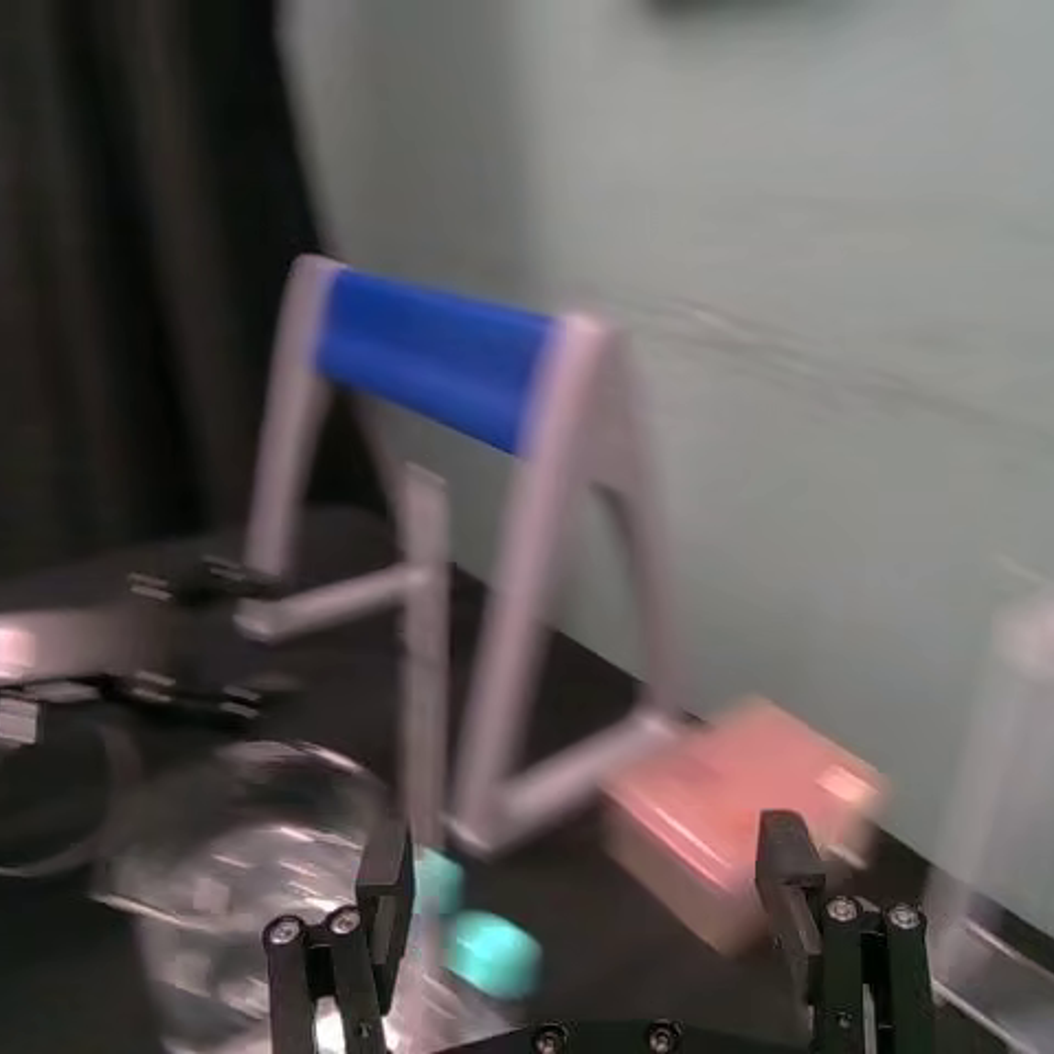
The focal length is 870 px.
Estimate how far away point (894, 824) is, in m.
0.794
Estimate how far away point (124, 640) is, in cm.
43.8
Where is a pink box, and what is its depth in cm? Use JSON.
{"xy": [681, 811], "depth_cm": 41.9}
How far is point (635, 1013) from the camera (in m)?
0.380
